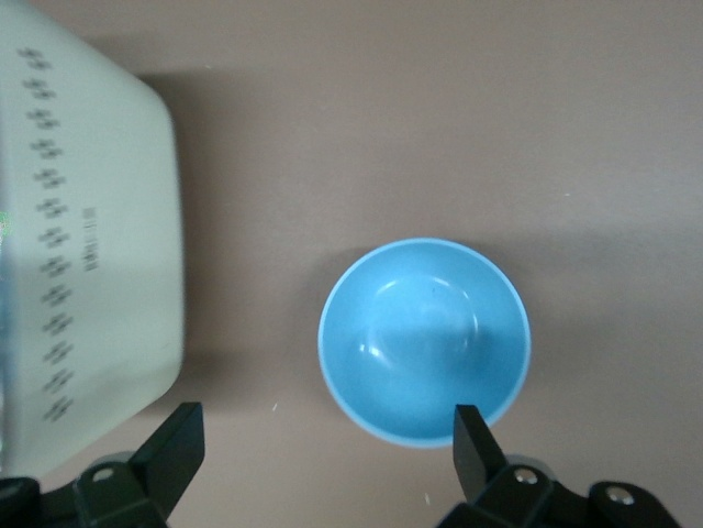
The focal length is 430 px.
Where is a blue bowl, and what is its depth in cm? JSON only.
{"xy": [423, 334], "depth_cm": 31.9}
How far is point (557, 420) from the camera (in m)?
0.328
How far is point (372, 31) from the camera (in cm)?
32.1
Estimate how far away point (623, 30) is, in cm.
30.9
